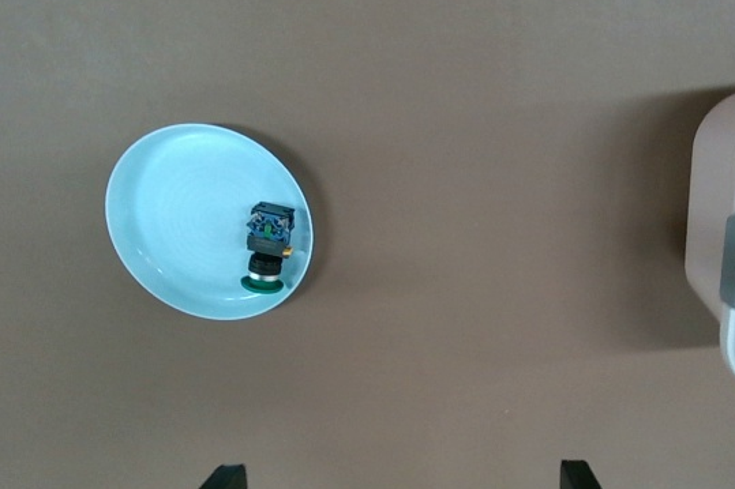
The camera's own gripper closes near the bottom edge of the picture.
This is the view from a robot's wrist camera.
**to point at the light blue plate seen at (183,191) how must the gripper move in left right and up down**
You'd go 22.5 cm to the left and 10.7 cm up.

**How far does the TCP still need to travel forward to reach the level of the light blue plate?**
I'd say 32.5 cm.

